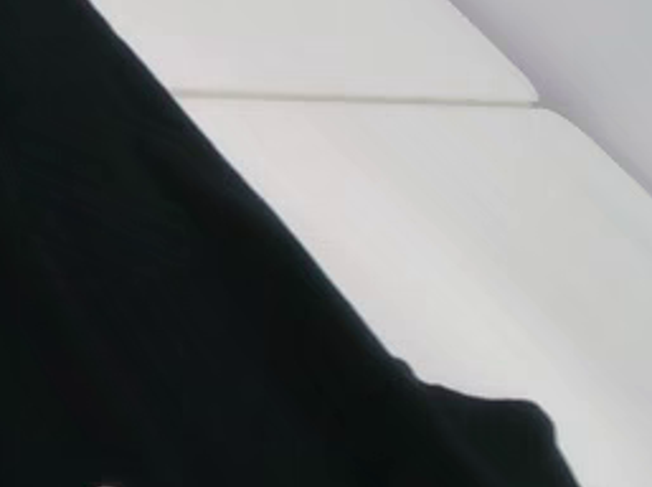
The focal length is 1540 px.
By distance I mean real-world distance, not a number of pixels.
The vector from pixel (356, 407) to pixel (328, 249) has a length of 11.1 cm.
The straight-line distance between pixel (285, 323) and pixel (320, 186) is 13.2 cm.
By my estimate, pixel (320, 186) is 63.6 cm from the camera.
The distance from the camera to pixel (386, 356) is 51.8 cm.
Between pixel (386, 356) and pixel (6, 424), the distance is 16.4 cm.
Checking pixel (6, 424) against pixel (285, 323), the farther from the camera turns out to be pixel (285, 323).
